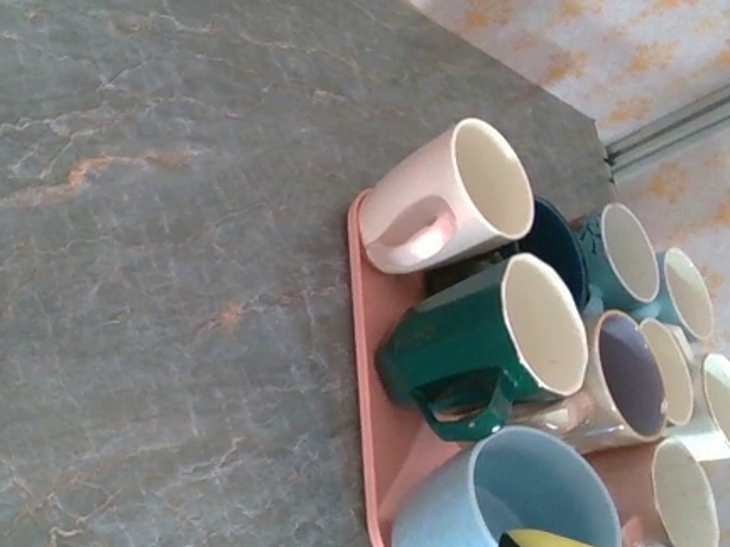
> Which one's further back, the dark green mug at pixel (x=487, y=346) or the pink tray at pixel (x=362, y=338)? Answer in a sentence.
The pink tray is farther.
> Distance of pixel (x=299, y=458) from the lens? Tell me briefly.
Looks like 37.8 cm.
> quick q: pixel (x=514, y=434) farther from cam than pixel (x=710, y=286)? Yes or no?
No
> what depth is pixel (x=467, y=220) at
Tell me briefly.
Roughly 40.1 cm.
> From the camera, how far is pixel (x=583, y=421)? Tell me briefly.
Depth: 41.1 cm.
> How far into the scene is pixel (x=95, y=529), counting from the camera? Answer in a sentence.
It's roughly 28.4 cm from the lens.
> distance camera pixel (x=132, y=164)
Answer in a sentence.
Its depth is about 36.9 cm.
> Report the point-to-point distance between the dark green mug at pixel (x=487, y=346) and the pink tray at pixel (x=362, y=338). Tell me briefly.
Roughly 9.3 cm in a straight line.
